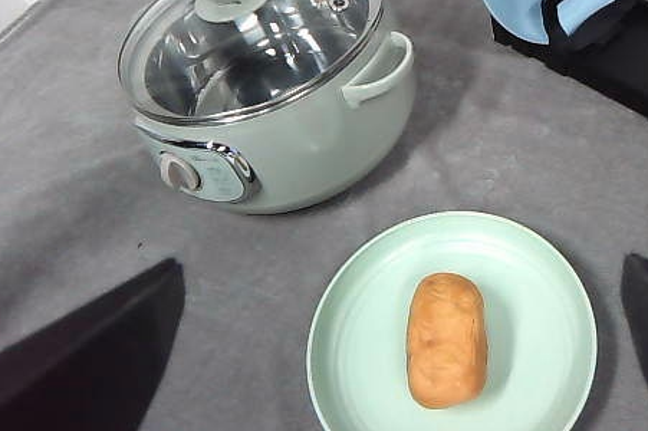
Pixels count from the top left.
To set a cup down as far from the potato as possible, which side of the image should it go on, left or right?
Left.
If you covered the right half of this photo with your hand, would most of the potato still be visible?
No.
